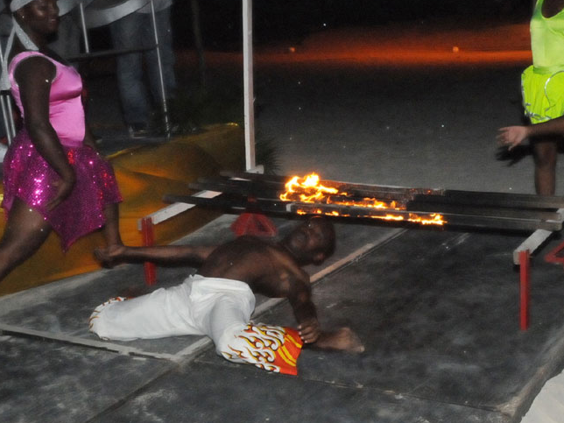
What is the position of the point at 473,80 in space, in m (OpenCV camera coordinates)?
(2.95, -2.02, 13.35)

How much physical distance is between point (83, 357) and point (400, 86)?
31.8 ft

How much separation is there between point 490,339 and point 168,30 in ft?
16.0

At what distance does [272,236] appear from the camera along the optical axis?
587 centimetres

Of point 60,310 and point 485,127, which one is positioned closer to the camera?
point 60,310

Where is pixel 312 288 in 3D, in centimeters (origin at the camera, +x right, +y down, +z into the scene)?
(17, 44, 495)

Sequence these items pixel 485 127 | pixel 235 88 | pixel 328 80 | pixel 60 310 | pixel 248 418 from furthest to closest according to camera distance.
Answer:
pixel 328 80, pixel 485 127, pixel 235 88, pixel 60 310, pixel 248 418

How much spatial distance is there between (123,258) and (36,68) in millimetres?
1077

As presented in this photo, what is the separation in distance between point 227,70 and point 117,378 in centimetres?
1294

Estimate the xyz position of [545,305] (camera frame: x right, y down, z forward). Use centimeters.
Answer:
(137, 49, 450)

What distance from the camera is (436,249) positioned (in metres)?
5.51

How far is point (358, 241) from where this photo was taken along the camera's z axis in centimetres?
576

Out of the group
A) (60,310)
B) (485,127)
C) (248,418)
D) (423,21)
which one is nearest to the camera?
(248,418)

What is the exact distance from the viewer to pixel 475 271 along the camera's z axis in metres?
5.08

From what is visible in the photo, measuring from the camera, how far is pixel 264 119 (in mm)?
11046

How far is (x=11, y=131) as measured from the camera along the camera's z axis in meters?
6.21

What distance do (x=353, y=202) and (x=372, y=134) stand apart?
16.0 ft

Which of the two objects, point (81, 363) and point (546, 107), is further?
point (546, 107)

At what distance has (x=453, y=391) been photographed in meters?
3.65

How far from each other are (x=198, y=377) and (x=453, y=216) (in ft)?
4.99

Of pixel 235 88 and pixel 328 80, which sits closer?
pixel 235 88

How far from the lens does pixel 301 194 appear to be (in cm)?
507

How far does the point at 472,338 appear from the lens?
4173 millimetres
